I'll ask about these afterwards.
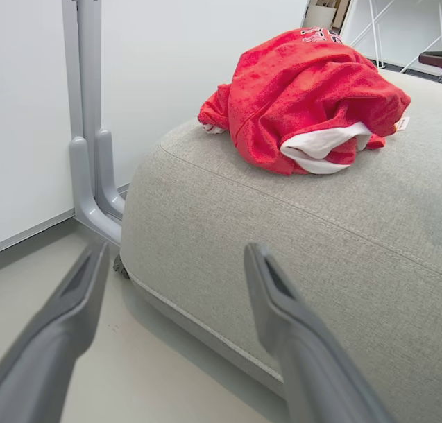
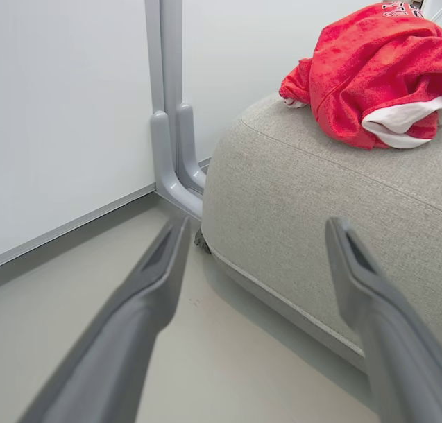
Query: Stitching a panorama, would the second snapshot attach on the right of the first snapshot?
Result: no
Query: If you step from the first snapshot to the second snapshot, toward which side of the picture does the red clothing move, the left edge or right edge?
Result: right edge
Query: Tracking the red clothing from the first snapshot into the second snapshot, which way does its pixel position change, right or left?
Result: right
